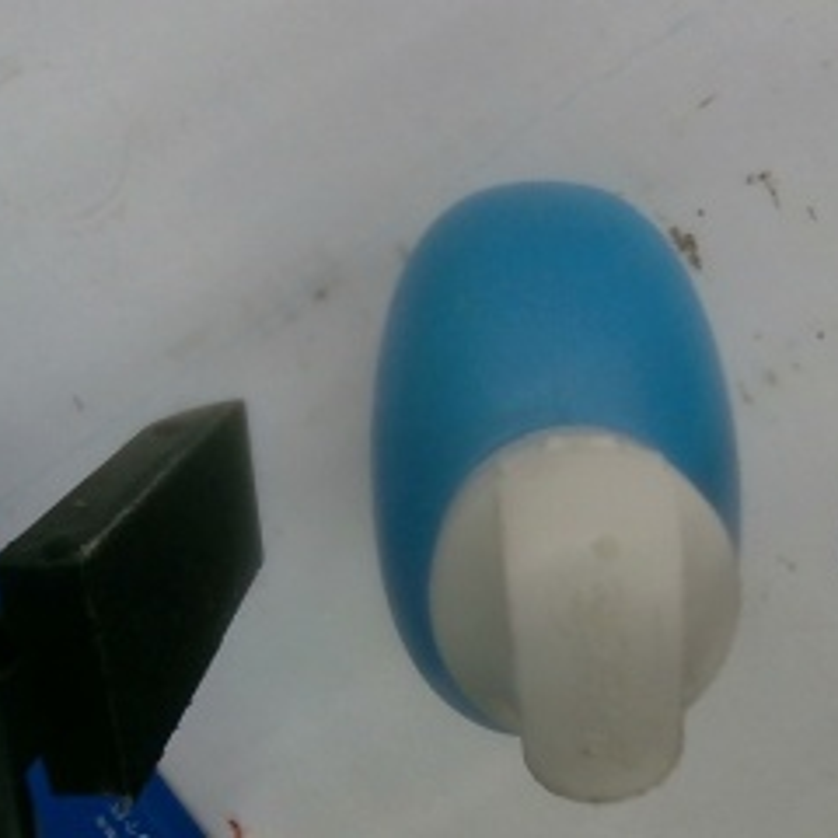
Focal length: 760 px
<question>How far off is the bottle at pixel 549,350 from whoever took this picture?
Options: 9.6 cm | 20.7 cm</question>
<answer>9.6 cm</answer>
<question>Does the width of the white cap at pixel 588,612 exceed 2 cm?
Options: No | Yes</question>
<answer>Yes</answer>
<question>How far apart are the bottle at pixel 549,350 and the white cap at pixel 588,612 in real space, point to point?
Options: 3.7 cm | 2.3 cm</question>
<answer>3.7 cm</answer>
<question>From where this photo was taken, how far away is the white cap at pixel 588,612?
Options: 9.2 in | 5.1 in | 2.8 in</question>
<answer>2.8 in</answer>
